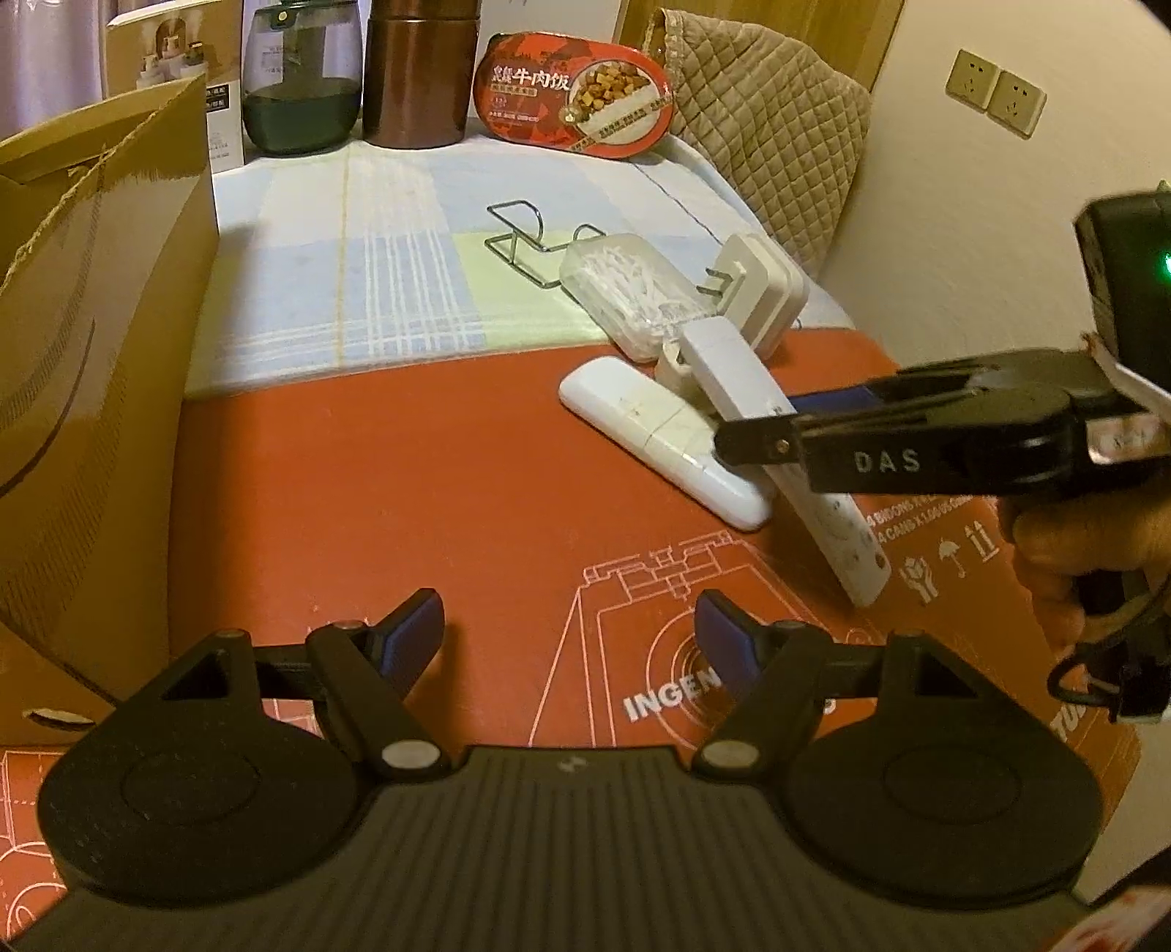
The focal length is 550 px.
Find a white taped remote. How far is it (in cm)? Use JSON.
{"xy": [636, 411], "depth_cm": 24.8}
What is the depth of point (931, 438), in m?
0.116
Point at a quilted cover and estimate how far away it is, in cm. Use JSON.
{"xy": [766, 110], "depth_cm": 61.0}
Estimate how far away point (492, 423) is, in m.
0.247
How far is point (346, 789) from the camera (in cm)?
5.1
